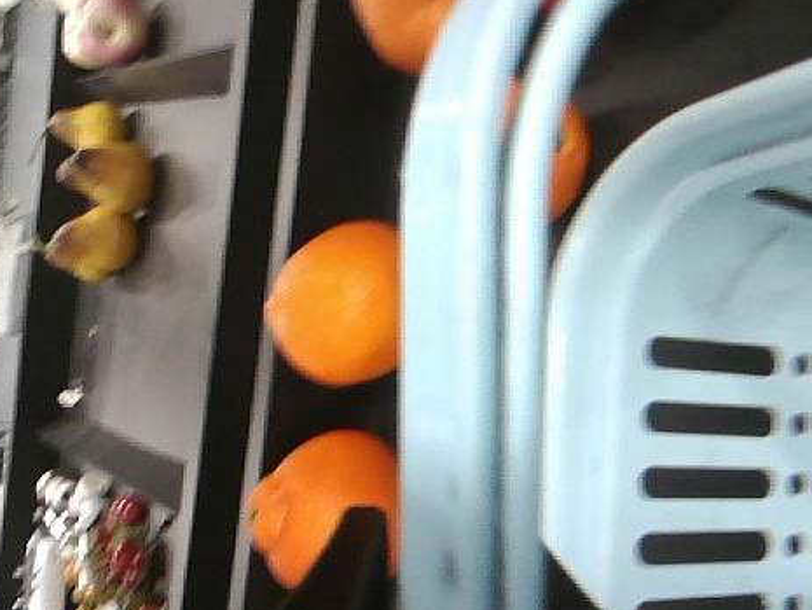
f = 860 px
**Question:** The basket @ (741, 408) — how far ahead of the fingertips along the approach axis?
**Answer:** 10.5 centimeters

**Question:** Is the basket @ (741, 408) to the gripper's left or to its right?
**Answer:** right

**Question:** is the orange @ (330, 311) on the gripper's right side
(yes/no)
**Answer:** no

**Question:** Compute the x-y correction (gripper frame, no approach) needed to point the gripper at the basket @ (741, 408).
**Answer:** 8.4 centimeters to the right, then 2.7 centimeters down

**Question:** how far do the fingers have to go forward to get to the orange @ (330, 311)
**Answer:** 34.2 centimeters

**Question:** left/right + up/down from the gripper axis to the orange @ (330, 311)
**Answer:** 4.8 centimeters to the left, then 8.3 centimeters down

